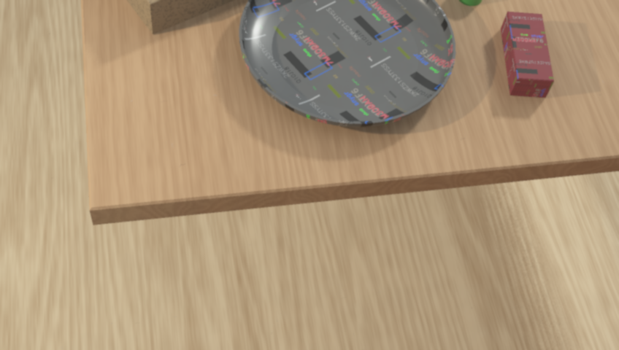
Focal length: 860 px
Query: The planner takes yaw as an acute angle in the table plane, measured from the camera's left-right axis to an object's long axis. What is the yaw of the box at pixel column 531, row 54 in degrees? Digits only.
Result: 89
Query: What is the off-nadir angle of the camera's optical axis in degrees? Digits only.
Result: 33
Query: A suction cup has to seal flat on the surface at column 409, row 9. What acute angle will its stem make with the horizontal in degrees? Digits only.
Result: 69
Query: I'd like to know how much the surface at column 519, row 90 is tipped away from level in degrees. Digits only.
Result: 90
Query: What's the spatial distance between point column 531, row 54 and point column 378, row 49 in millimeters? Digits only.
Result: 154
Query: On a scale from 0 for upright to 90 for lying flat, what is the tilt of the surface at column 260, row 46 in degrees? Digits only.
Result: 72
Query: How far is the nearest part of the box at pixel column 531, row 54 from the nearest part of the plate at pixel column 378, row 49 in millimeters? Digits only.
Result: 58
